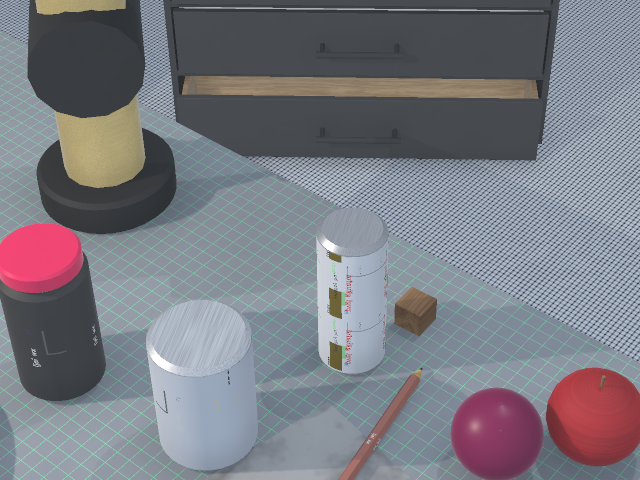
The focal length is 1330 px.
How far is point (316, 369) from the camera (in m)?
1.047
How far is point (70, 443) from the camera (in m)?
0.995
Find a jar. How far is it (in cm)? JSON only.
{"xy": [51, 312], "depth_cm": 95.6}
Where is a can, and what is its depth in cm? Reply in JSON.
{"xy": [203, 384], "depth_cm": 90.6}
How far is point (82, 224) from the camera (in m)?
1.159
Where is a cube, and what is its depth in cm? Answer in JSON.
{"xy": [415, 311], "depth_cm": 105.9}
